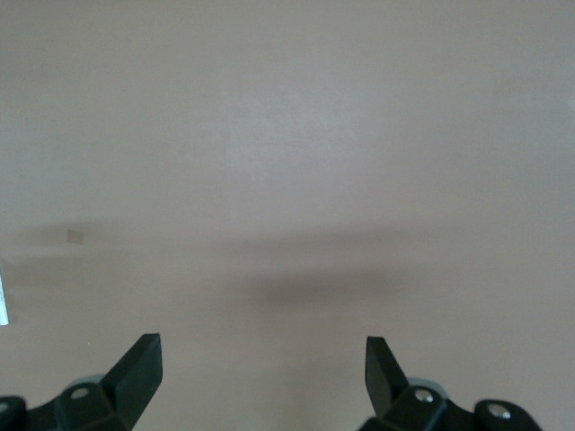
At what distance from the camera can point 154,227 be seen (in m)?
0.58

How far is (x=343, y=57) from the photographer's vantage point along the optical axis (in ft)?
1.79

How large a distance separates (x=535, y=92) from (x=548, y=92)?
0.068ft

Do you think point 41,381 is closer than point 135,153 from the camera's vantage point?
No

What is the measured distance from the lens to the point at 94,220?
58.7cm

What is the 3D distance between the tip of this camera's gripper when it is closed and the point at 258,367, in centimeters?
49.1

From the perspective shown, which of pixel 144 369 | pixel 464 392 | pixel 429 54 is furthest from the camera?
pixel 464 392

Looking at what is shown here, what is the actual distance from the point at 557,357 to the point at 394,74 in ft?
1.81

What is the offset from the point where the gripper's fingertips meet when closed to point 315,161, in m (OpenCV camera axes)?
(0.053, -0.150, 0.401)

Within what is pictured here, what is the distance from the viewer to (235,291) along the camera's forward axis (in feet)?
1.95

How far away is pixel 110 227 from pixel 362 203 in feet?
1.40

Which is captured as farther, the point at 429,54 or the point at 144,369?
the point at 429,54

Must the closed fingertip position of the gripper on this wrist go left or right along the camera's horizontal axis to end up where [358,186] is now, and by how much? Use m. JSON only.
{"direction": "right", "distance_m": 0.123}

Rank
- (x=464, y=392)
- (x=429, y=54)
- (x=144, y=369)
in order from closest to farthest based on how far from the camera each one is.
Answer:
(x=144, y=369), (x=429, y=54), (x=464, y=392)

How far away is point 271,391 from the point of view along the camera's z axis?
61.1cm

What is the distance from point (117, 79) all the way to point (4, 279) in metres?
0.40

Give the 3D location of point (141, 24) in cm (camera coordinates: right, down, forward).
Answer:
(-23.6, -30.6, 54.8)

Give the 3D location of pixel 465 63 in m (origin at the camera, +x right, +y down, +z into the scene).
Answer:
(0.276, -0.241, 0.540)

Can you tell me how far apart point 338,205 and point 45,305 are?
21.28 inches

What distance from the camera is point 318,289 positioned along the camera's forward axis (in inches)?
23.17

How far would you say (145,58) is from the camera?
55.4cm

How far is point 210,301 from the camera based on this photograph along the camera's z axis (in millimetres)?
596

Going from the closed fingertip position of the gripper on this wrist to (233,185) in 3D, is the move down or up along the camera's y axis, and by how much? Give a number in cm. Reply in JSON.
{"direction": "up", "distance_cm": 11.2}

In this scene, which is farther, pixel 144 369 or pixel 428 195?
pixel 428 195

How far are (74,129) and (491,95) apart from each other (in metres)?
0.68

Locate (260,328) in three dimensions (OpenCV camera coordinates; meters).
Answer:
(-0.051, 0.192, 0.599)

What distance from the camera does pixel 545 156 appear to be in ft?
1.81
